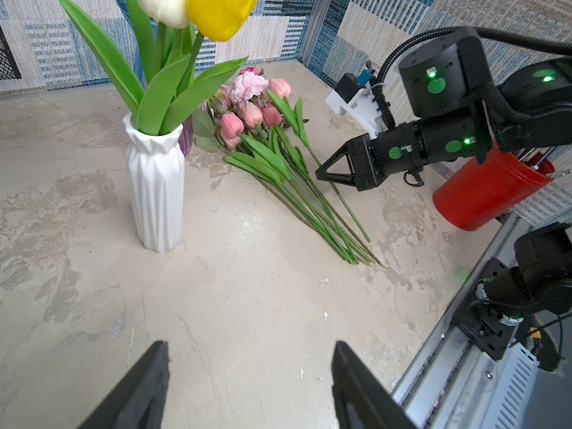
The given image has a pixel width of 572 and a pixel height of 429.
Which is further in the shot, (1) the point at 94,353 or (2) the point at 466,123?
(2) the point at 466,123

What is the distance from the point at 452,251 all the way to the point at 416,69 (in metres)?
0.37

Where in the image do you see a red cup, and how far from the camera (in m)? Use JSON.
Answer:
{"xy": [486, 191], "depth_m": 0.541}

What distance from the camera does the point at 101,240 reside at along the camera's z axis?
0.33 meters

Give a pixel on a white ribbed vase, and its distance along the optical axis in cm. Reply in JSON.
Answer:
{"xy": [156, 191], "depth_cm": 25.8}

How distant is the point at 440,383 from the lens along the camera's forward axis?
0.38m

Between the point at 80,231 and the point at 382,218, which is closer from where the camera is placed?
the point at 80,231

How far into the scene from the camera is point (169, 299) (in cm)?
31.7

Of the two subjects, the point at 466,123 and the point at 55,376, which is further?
the point at 466,123

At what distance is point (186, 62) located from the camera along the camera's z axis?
0.17 metres

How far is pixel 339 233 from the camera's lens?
47.7cm

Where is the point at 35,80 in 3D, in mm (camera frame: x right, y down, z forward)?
(-480, -241, 435)

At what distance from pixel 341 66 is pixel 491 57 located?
388mm

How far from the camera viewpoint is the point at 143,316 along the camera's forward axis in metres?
0.29

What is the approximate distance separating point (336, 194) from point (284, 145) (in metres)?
0.14

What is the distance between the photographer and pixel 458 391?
384 mm

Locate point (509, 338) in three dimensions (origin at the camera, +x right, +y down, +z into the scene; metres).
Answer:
(0.336, 0.176, 0.454)

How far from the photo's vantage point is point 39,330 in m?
0.25

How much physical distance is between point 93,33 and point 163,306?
0.27 m
